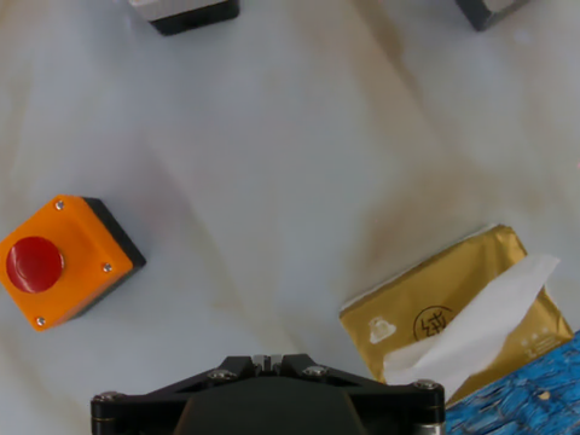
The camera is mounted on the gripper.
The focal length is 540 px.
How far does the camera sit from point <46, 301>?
0.400 metres.
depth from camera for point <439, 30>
0.437 metres.
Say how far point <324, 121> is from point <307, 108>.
0.018 metres.
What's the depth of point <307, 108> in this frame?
0.447 metres.
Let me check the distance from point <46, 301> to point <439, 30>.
0.366 metres.
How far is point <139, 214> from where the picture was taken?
0.460 metres.
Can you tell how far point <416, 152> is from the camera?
0.438 metres.
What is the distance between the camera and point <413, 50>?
0.439 metres.
